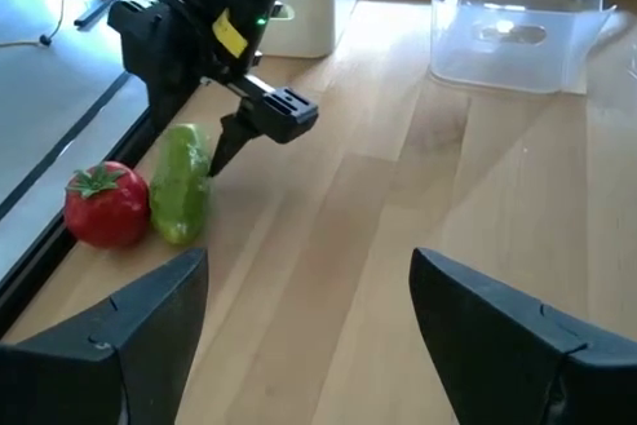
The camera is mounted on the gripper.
<question>Measured horizontally, which side edge of the photo is a shorter distance from the green pod: right or left?</question>
<answer>left</answer>
<question>Which way, left or right, should a helper shove the red tomato at pixel (105, 203), as seen by the camera, so the gap between it and the gripper shrinks?</question>
<answer>right</answer>
<question>Swiping the green pod away from the gripper: left or right, from the camera's view?</question>
<answer>left</answer>
